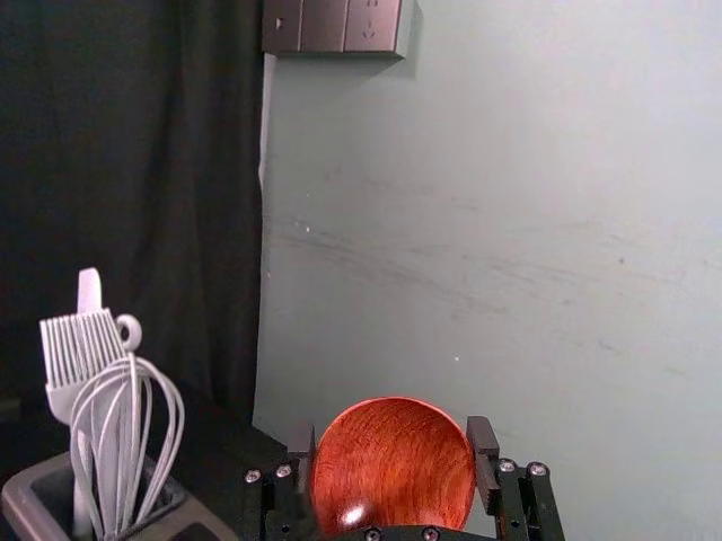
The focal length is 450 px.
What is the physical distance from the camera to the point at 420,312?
0.718m

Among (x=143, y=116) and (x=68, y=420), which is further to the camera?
(x=143, y=116)

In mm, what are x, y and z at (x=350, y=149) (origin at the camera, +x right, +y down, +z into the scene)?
(-17, -202, 733)

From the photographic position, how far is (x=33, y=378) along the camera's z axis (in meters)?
0.600

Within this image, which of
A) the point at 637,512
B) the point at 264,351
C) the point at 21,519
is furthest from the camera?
the point at 264,351

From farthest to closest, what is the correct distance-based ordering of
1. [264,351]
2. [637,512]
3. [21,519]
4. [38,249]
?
1. [264,351]
2. [38,249]
3. [637,512]
4. [21,519]

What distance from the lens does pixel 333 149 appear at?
0.751 metres

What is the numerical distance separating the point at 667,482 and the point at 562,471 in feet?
0.414

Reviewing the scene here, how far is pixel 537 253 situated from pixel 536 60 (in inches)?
9.73

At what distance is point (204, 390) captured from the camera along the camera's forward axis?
904 millimetres

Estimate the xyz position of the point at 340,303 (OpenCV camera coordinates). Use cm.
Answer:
(-3.7, 5.8, 80.2)

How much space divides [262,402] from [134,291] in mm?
366

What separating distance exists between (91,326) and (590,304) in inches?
22.25

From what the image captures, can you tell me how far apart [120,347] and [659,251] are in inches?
22.39

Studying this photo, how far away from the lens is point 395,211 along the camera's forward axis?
2.329ft

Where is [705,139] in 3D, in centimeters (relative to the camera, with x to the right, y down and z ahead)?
(37.7, -14.5, 48.1)

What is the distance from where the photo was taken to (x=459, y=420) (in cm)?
71.4

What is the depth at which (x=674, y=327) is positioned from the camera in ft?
1.743

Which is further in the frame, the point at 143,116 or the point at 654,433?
the point at 143,116

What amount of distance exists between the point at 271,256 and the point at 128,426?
67.8 cm

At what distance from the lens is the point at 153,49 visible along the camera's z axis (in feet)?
2.226

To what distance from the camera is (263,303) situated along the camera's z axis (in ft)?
2.985
